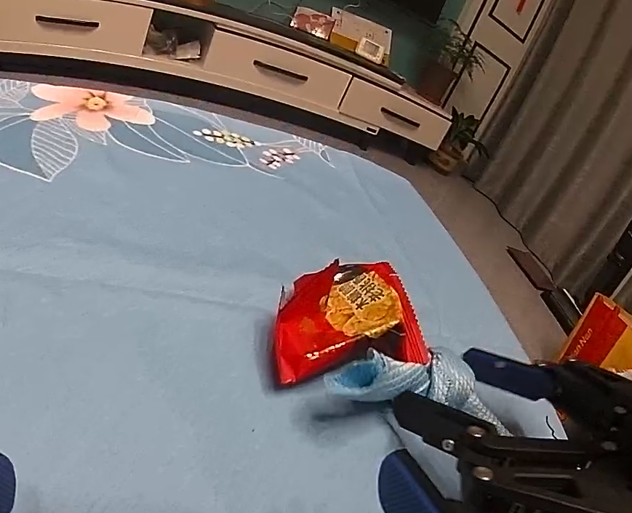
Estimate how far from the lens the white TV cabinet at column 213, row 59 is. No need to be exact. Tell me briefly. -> Close to 157cm.
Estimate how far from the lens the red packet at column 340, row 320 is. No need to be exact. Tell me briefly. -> Close to 20cm.
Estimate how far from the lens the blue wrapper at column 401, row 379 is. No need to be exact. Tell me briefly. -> Close to 19cm.
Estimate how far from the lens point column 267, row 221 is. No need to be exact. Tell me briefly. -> Close to 30cm.
